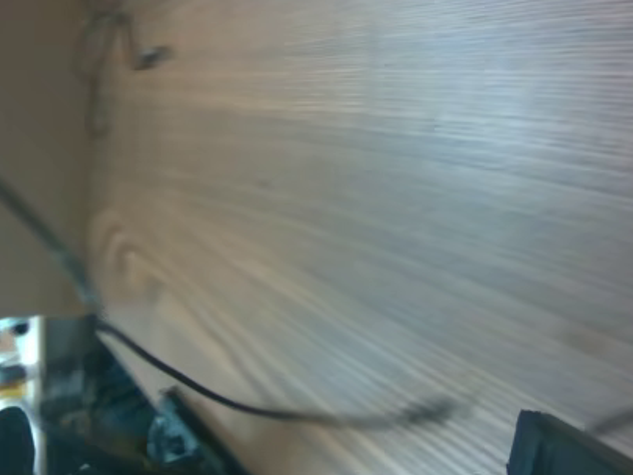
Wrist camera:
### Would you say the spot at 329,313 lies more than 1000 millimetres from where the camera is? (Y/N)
N.

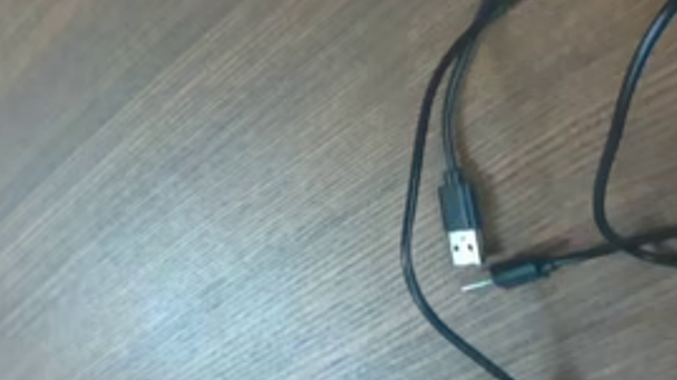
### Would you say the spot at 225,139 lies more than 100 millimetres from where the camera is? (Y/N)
Y.

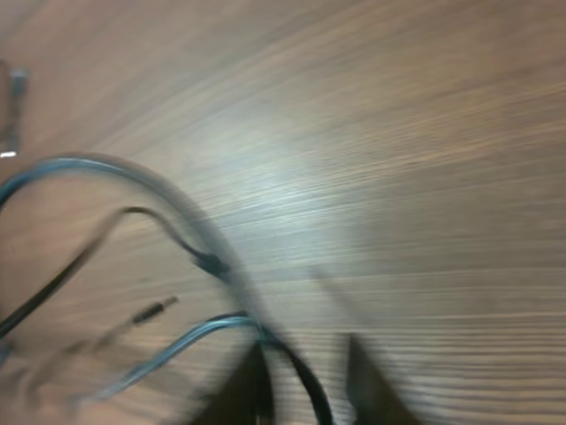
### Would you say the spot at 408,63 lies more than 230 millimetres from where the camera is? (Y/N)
Y.

